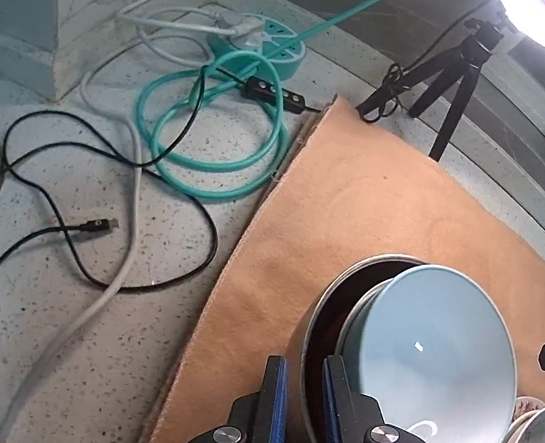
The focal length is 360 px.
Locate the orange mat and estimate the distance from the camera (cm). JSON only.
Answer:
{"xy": [369, 213], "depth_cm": 29.3}

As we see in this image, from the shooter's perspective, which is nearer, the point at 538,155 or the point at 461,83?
the point at 461,83

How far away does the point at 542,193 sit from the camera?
1.495ft

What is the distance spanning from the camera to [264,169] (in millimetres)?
322

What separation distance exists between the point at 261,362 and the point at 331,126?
8.59 inches

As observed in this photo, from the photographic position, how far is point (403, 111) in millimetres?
470

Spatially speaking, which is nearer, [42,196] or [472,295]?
[472,295]

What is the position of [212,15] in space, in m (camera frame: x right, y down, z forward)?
(-0.072, -0.237, 0.355)

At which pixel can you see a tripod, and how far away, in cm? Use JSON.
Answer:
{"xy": [478, 49], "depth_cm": 28.6}

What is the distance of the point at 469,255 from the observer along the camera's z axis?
32.0 cm

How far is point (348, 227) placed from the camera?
0.277 metres

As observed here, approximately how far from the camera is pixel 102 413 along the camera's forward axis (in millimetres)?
183

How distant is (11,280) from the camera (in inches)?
7.92

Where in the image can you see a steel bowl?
(317, 318)

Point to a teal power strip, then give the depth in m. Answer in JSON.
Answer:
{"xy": [265, 45], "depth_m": 0.384}

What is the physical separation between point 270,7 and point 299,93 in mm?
160

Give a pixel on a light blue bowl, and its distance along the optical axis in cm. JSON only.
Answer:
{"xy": [433, 352], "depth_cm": 14.9}

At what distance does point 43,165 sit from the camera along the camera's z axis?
25.0 cm

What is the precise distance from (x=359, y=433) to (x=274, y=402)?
0.025 m

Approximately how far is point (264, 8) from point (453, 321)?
465 millimetres

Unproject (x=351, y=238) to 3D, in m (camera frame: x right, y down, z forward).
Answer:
(0.061, 0.012, 0.273)
